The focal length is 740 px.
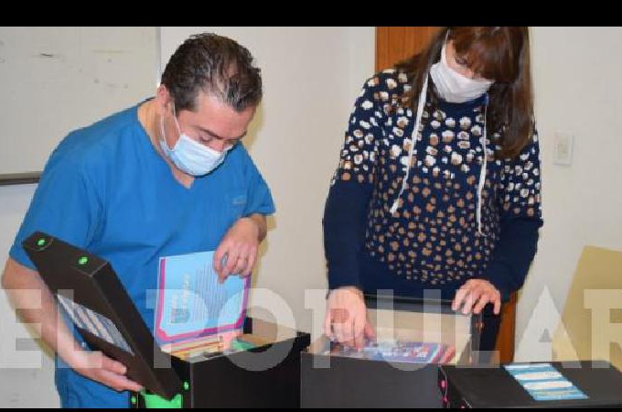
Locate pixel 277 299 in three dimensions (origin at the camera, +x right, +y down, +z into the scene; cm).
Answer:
(-13, 37, 294)

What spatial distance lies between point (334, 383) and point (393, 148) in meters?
0.53

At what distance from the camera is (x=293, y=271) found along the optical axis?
121 inches

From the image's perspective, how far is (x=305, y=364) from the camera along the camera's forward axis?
3.52ft

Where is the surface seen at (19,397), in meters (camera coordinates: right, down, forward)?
(-0.91, 0.60, 2.34)

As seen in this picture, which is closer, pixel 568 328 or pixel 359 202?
pixel 359 202

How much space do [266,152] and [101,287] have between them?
2060mm

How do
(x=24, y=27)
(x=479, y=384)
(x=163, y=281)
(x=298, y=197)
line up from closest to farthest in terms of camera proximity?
(x=479, y=384) < (x=163, y=281) < (x=24, y=27) < (x=298, y=197)

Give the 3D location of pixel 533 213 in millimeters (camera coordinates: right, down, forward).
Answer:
(441, 15, 1464)

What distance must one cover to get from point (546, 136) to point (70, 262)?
6.48ft

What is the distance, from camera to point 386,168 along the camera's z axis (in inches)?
56.5

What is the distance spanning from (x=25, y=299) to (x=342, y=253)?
53cm

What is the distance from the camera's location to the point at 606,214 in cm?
236

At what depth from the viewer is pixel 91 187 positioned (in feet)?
3.83

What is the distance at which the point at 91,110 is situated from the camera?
7.73ft

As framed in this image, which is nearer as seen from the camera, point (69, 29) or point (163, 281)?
point (163, 281)

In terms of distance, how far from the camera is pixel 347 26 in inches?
123

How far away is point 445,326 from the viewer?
119 cm

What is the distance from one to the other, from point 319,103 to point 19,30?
4.11 feet

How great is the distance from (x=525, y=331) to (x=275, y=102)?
4.18 feet

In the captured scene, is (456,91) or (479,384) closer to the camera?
(479,384)

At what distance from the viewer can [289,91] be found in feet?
9.64

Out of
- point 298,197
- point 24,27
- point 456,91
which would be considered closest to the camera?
point 456,91
